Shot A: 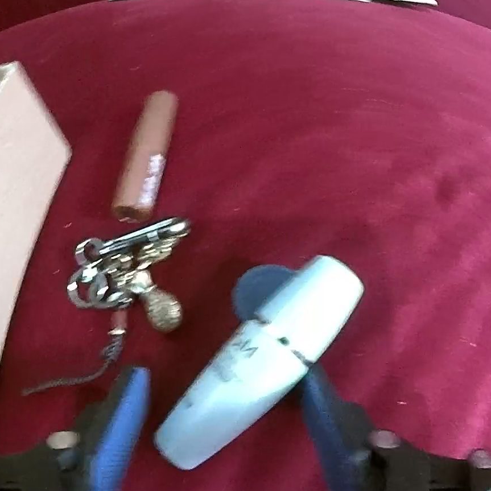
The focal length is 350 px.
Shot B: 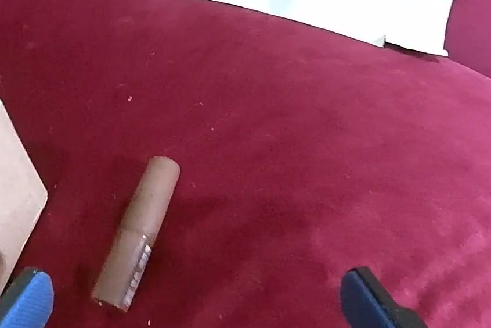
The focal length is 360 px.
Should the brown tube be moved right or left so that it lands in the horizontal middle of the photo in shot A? Right
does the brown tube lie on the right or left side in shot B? Left
